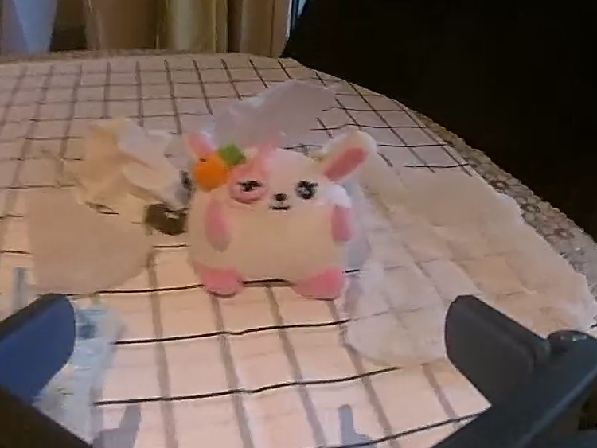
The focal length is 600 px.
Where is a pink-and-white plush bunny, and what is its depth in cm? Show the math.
Location: (279, 217)
Edge pixels: (189, 211), (353, 215)
Size in pixels = sqrt((353 - 189)^2 + (215 - 211)^2) = 164 px
Actual size ≈ 10.2 cm
Depth = focal length * actual size / size in pixels = 600 * 10.2 / 164 = 37.3 cm
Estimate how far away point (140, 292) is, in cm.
37.7
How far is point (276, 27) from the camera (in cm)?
182.6
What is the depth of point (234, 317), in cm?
36.4
